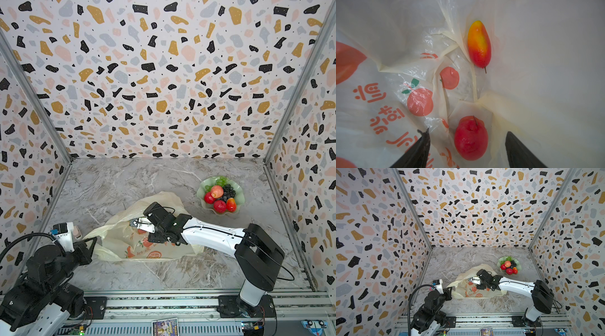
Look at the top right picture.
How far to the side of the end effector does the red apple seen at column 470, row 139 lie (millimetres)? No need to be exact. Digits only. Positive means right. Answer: 3
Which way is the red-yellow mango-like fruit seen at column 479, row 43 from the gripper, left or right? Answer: right
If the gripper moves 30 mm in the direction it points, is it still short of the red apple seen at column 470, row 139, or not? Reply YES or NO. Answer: YES.
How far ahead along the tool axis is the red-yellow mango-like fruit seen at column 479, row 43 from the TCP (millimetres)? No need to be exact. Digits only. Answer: 136
